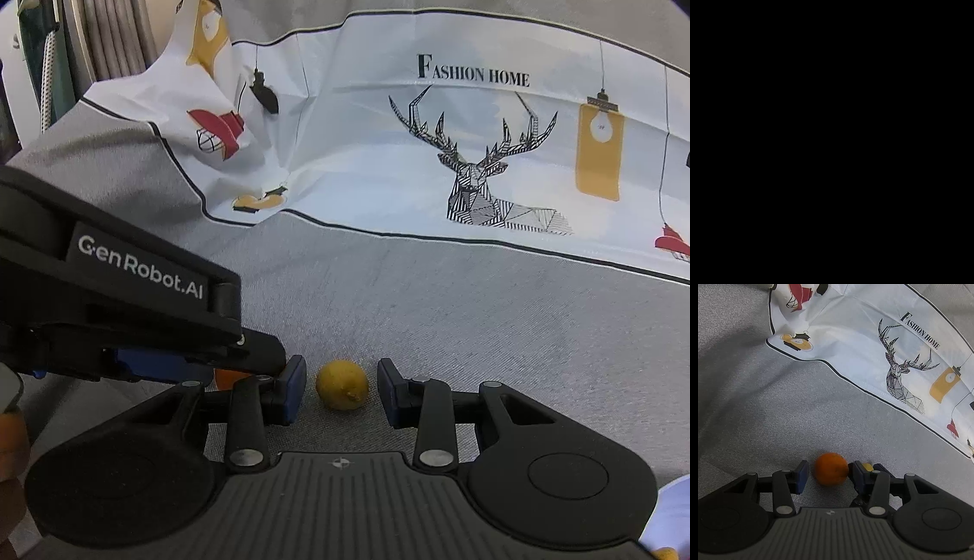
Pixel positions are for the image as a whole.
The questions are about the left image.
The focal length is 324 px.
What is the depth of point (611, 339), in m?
0.160
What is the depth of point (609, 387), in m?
0.138
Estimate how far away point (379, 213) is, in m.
0.293
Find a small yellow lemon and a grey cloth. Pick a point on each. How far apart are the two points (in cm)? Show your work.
Small yellow lemon: at (343, 384), depth ≈ 15.4 cm
Grey cloth: at (475, 310), depth ≈ 20.0 cm
Offset across the image ≈ 9.4 cm
Depth offset = 20.0 - 15.4 = 4.6 cm
Straight-line distance = √(offset across the image² + depth offset²) = √(9.4² + 4.6²) = 10.5 cm
